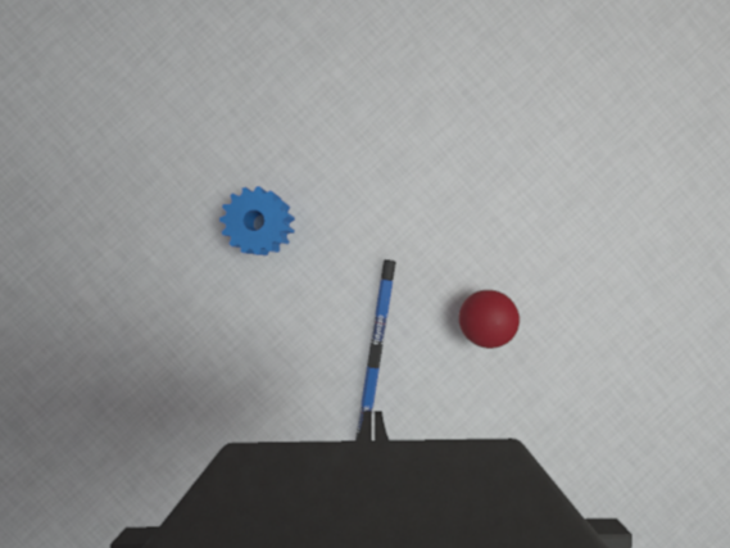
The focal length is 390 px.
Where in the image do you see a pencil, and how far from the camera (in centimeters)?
(377,339), 24.7 centimeters

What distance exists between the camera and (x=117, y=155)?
25.5 cm

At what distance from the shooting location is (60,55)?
0.836 ft

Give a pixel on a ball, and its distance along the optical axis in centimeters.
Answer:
(489, 318), 21.8 centimeters

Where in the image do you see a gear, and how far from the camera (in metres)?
(246, 217), 0.239 metres

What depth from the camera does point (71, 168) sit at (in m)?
0.256

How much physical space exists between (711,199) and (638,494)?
0.202 m

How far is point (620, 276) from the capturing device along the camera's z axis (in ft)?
0.827

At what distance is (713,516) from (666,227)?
7.73 inches

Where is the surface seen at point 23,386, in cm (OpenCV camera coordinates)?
(-21.9, 7.3, 25.9)

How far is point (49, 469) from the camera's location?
26.0 centimetres

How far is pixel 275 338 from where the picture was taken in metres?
0.256

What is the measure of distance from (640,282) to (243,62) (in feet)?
0.977

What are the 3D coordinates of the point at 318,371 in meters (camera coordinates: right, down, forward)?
(-0.030, 0.064, 0.256)

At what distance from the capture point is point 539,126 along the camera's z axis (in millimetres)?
251

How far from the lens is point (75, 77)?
25.5 cm

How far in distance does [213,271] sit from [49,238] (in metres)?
0.107
